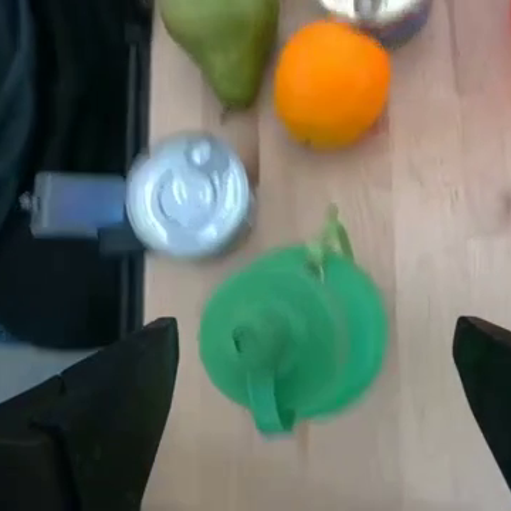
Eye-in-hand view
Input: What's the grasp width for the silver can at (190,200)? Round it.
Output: about 9 cm
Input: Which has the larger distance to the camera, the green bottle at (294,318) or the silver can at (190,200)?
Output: the silver can
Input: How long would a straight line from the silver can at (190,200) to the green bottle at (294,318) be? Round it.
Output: about 19 cm
